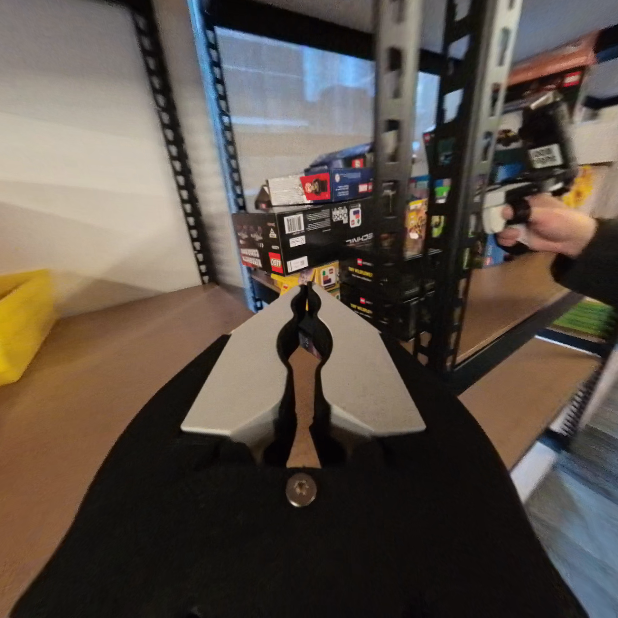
The distance from the camera to the brown shelf board @ [100, 374] comes out to 35 centimeters.
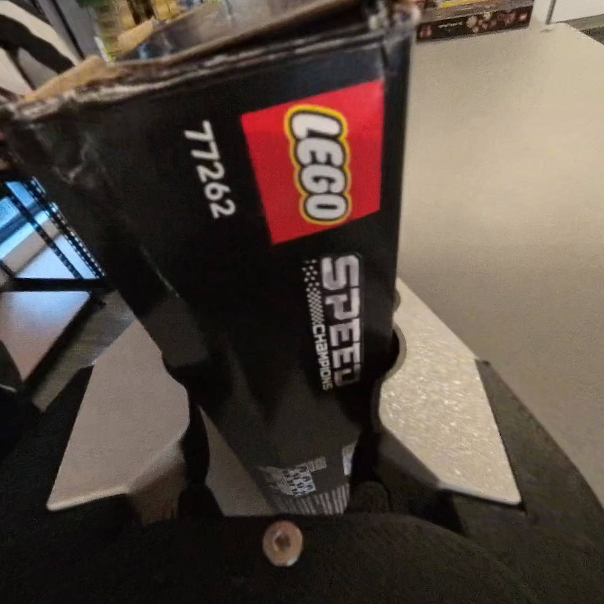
The distance from the camera to the spot at [69, 428] comes out to 7 centimeters.
